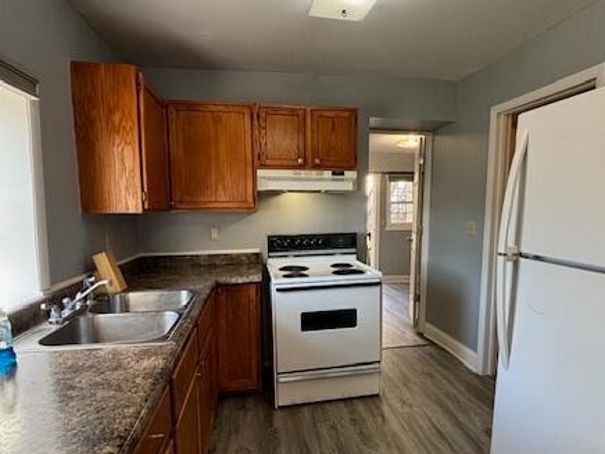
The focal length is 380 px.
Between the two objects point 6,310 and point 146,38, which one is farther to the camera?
point 146,38

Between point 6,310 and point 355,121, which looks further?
point 355,121

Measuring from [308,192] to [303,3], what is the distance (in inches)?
54.3

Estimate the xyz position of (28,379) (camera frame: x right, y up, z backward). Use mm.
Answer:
(-760, -429, -1079)

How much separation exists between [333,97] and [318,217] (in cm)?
99

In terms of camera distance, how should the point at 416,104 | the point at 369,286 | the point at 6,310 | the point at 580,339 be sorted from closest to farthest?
the point at 580,339 < the point at 6,310 < the point at 369,286 < the point at 416,104

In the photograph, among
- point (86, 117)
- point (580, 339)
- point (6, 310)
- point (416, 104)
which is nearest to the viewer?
point (580, 339)

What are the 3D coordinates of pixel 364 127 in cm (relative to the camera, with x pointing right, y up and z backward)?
(53, 83, -324)

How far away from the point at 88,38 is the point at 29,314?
1.63m

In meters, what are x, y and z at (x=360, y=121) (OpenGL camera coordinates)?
(0.49, 0.87, -3.23)

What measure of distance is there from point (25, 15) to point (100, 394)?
1.62 meters

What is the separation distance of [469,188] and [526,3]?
4.54 ft

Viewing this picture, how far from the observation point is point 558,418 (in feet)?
3.68

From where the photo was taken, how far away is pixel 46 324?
5.27 feet

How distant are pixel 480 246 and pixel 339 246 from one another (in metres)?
1.12

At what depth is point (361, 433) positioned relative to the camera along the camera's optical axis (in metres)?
2.19

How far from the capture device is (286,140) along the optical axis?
2864 mm

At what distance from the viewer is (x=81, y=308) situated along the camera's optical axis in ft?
5.94

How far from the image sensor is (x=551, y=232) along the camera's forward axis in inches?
46.8

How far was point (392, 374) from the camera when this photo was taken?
2.96 metres

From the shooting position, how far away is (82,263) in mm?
2102

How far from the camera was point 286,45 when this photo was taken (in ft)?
8.62

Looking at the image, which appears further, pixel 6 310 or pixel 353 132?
pixel 353 132
